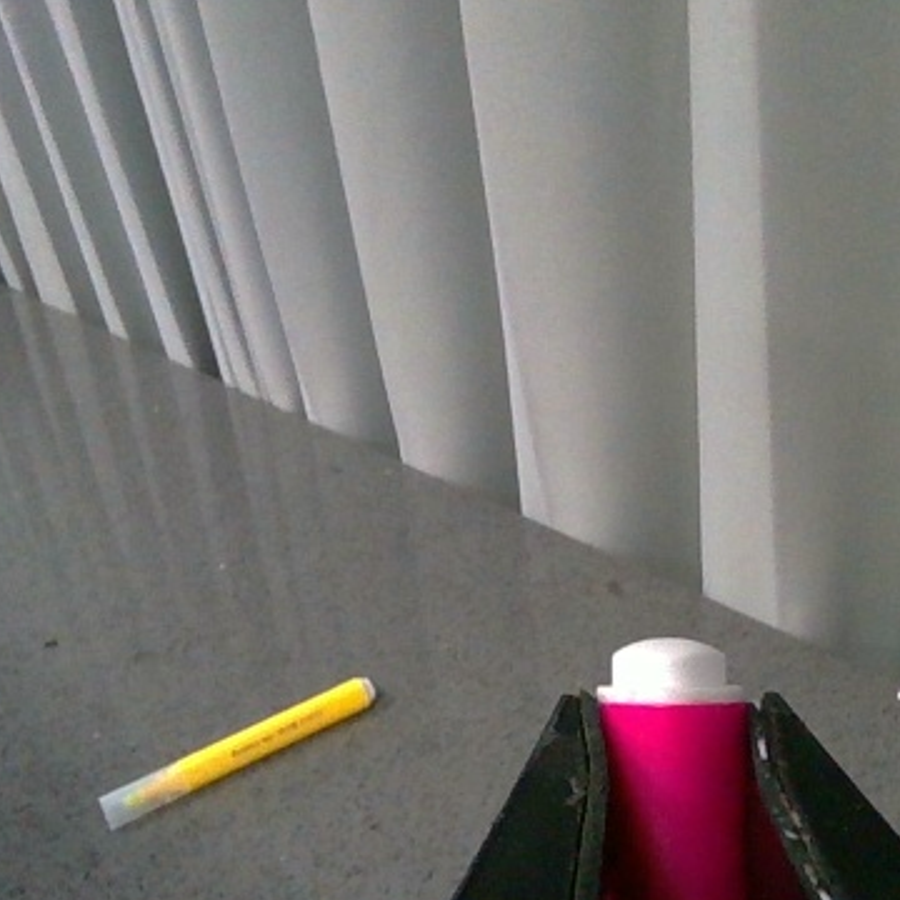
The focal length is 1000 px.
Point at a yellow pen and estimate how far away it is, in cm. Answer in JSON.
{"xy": [351, 698], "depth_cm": 50.2}
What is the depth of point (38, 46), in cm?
94.0
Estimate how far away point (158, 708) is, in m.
0.525
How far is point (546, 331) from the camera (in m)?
0.566
